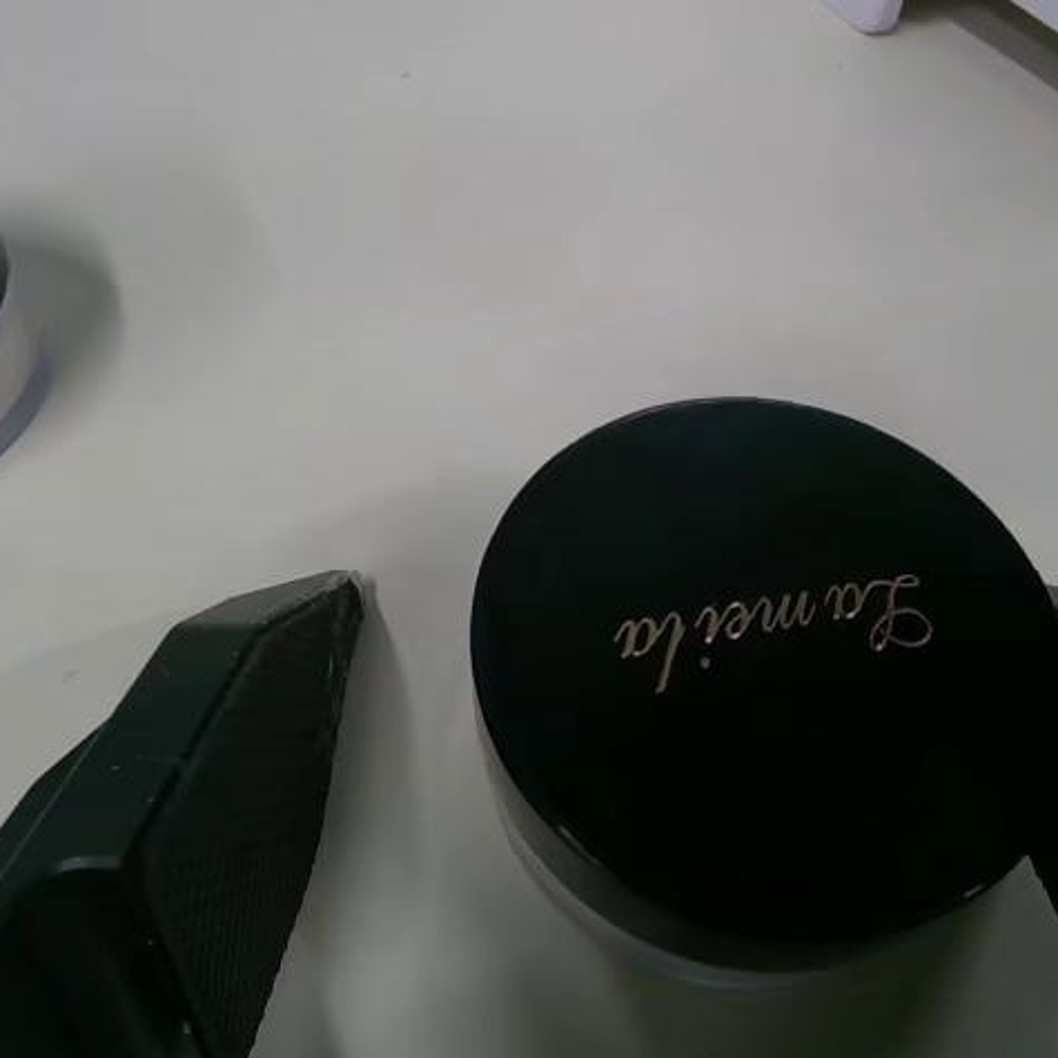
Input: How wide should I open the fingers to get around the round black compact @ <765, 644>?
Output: approx. 4.6 centimeters
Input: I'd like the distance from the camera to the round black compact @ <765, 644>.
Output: approx. 7.2 centimeters
